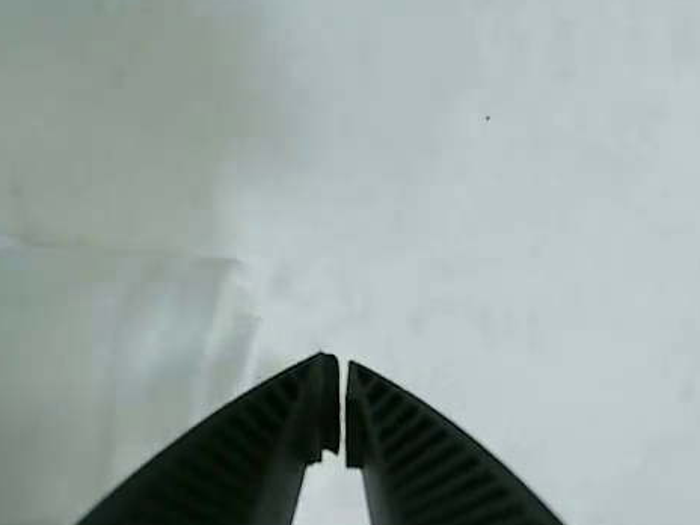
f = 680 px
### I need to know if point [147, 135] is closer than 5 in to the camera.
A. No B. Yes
A. No

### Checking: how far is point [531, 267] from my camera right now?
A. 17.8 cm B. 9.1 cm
A. 17.8 cm

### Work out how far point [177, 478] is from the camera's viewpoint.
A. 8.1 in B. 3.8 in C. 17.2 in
B. 3.8 in

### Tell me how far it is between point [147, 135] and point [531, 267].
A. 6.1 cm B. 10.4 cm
B. 10.4 cm

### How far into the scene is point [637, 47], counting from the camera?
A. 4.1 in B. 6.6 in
B. 6.6 in

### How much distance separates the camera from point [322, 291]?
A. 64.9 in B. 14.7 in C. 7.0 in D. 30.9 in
C. 7.0 in

